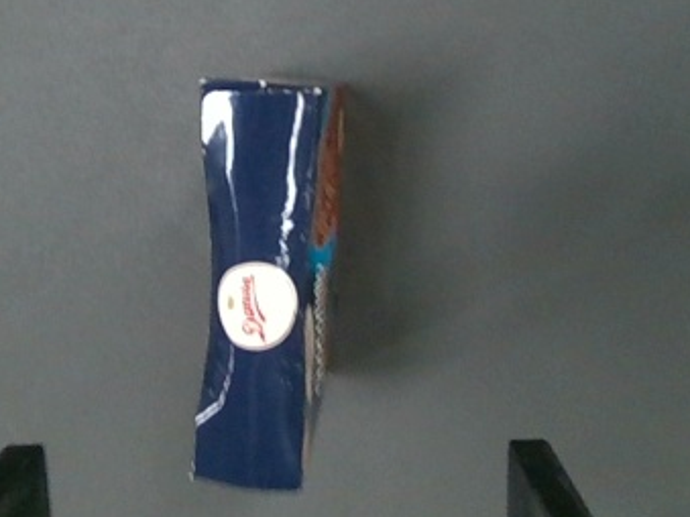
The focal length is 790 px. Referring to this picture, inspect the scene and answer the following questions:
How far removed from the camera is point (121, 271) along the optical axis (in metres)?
0.360

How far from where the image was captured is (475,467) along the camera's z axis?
0.378 meters

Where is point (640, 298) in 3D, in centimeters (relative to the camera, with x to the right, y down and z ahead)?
(13.0, 1.7, 35.4)

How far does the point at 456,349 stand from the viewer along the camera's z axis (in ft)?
1.194

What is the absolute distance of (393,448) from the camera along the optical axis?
37.8 cm

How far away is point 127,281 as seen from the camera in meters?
0.361

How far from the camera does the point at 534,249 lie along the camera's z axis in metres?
0.350

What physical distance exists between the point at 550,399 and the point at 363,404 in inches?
3.36

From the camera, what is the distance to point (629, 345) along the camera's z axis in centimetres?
36.0

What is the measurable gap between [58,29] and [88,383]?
0.163 meters

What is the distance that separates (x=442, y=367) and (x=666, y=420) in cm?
10.4

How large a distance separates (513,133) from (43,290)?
0.734ft

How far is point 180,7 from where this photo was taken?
0.322 m

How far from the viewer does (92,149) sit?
343mm

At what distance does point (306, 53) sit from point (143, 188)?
9.4cm

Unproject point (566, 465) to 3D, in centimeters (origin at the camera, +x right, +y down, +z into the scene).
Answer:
(10.2, 9.5, 37.5)

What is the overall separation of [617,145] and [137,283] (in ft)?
0.725

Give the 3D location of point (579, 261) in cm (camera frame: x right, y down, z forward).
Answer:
(10.3, 0.1, 35.1)
